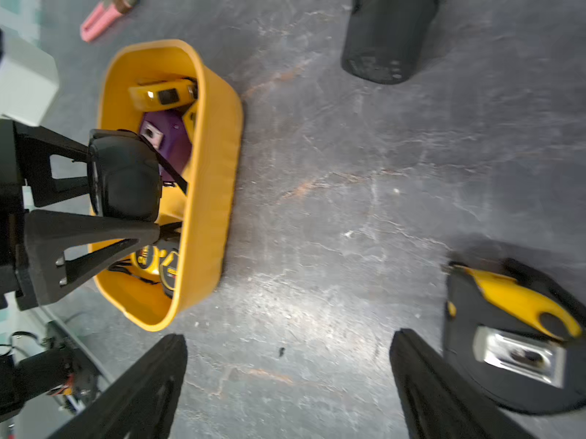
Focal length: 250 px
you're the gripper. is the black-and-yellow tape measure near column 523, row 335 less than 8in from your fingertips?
yes
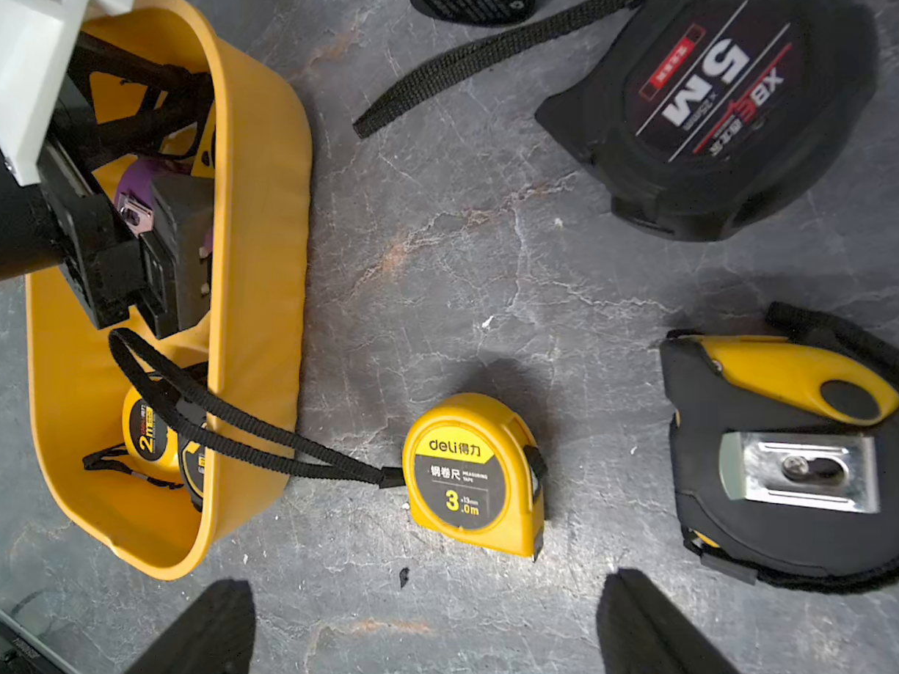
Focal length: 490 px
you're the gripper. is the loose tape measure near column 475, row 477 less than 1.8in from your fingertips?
no
